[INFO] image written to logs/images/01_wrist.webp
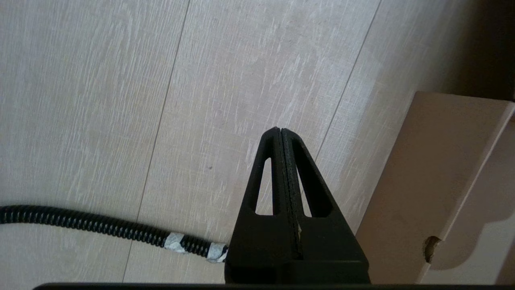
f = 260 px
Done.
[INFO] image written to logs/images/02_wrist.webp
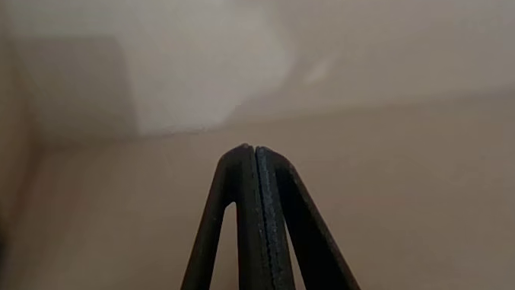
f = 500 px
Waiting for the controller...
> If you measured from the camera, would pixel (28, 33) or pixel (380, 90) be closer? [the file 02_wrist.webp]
pixel (28, 33)
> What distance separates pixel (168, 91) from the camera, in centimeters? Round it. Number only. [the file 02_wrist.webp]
23
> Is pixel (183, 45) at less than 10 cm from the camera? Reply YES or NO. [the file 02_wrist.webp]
NO
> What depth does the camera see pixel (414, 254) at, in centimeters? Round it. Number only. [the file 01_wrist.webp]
27
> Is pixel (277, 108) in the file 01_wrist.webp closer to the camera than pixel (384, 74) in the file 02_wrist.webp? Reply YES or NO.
NO
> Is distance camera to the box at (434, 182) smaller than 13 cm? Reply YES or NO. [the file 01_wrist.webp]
NO
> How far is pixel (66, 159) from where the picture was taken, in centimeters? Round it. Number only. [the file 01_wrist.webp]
31
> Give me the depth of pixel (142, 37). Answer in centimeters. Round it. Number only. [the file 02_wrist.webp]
22
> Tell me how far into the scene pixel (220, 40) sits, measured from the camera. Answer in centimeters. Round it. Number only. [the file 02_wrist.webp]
23
